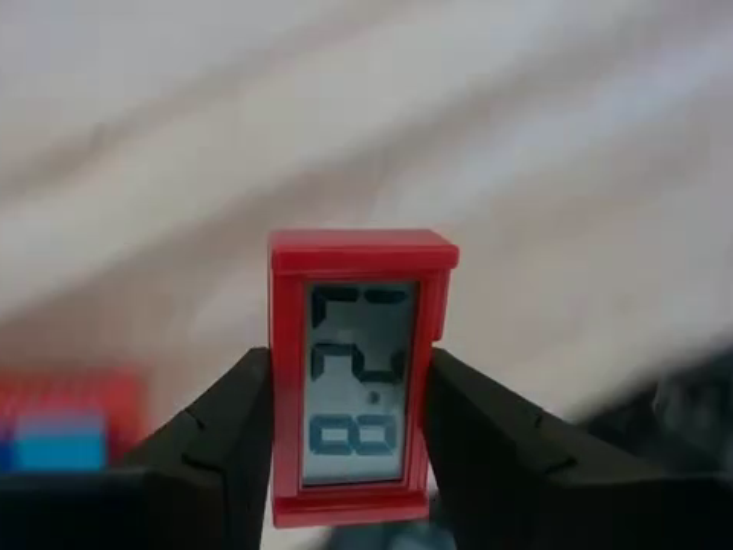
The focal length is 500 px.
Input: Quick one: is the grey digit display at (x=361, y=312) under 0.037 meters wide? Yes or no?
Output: yes
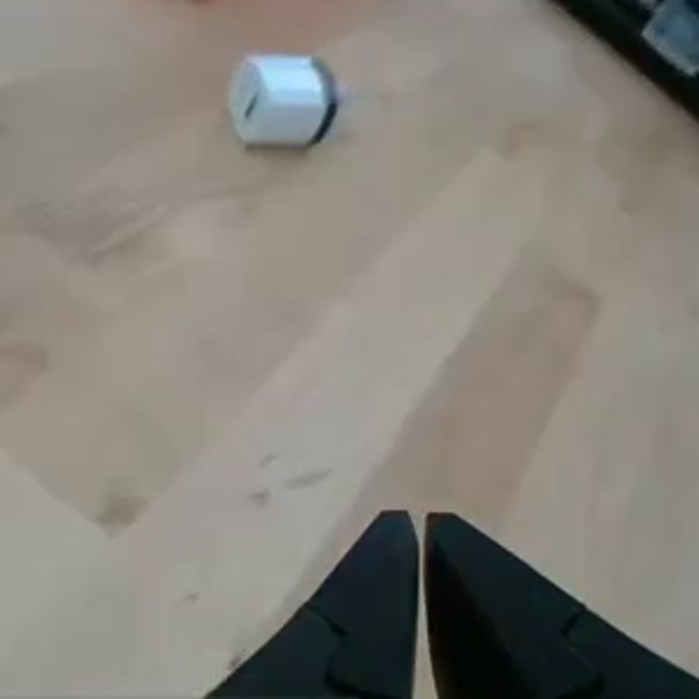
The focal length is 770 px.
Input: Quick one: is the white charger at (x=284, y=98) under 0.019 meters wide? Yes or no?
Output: no
